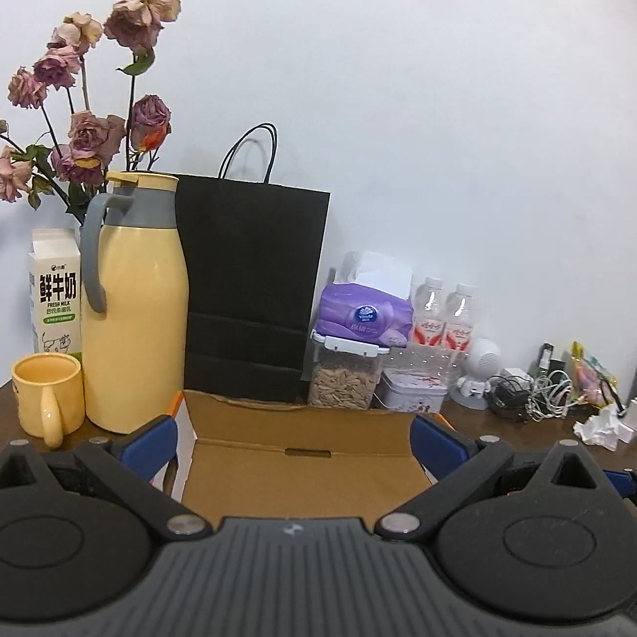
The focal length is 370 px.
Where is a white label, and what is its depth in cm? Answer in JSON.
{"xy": [456, 334], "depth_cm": 63.1}
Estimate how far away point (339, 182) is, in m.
0.59
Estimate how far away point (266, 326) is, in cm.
53.9
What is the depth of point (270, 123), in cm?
55.6
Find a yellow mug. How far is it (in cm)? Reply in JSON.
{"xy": [61, 390], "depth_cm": 35.7}
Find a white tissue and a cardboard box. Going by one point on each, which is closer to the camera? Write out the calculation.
White tissue: pixel (377, 270), depth ≈ 57.3 cm
Cardboard box: pixel (249, 458), depth ≈ 41.8 cm
Comparison: 41.8 < 57.3
Answer: cardboard box
